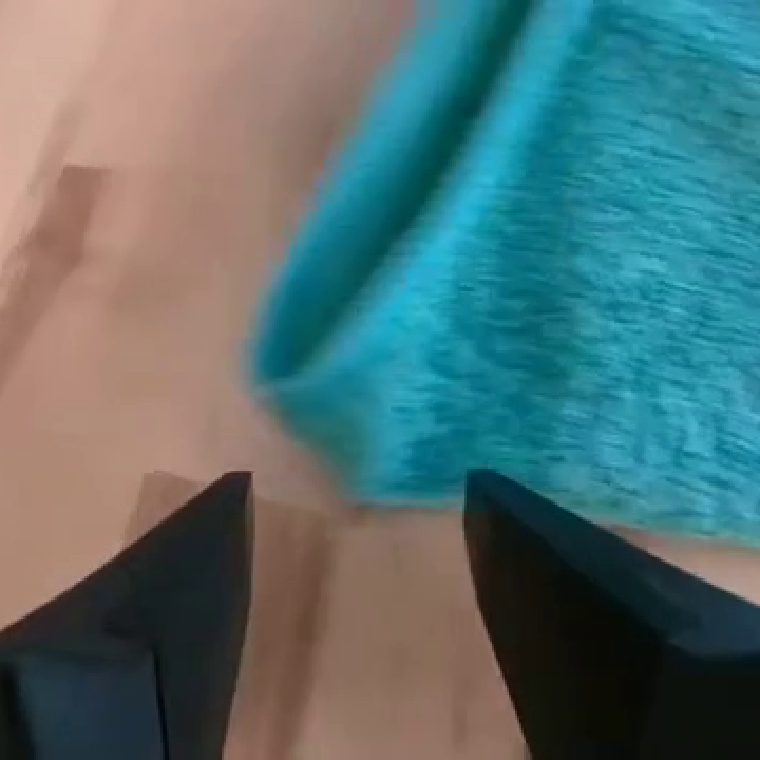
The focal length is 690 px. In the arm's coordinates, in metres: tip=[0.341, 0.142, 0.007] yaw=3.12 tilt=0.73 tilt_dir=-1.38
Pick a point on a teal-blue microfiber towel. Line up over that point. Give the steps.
Teal-blue microfiber towel: at (619, 292)
Where the gripper would land: (372, 513)
Gap right in the picture ~ 0.046 m
Gap up in the picture ~ 0.038 m
Picture right, in the arm's axes = (cos(yaw), sin(yaw)) = (cos(3.12), sin(3.12)) = (-1.000, 0.022)
Picture up, in the arm's axes = (-sin(yaw), cos(yaw)) = (-0.022, -1.000)
Move = gap right * picture right + gap up * picture up = 0.046 * (-1.000, 0.022) + 0.038 * (-0.022, -1.000) = (-0.047, -0.037) m
Goal = tip + move = (0.341, 0.142) + (-0.047, -0.037) = (0.294, 0.105) m
Length of the move = sqrt((-0.047)**2 + (-0.037)**2) = 0.060 m
Lined up to begin with (within 0.02 m)? 0.060 >= 0.02, so no
